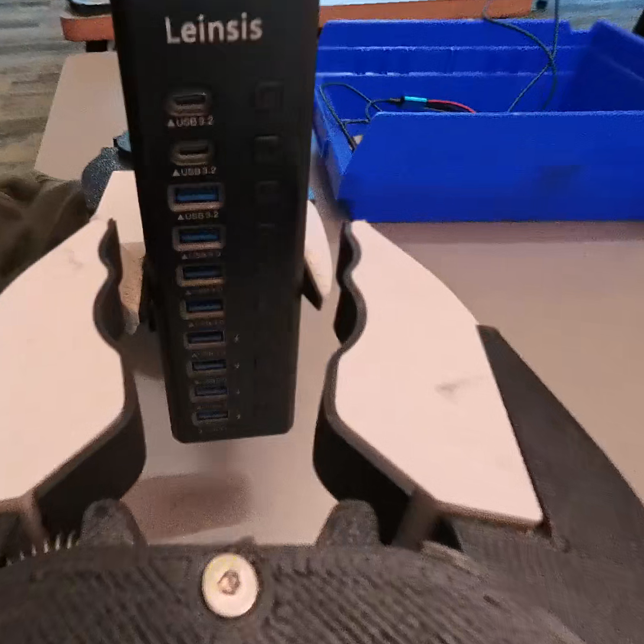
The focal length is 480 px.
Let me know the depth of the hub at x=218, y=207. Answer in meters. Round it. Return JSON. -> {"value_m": 0.13}
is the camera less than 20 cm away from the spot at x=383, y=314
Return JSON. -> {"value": true}
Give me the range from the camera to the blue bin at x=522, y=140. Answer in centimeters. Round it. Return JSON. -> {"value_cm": 35}
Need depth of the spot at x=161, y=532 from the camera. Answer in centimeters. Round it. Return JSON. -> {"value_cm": 23}
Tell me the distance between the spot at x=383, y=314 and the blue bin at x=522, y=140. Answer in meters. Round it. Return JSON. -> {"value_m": 0.31}
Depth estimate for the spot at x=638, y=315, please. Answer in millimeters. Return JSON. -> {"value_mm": 370}
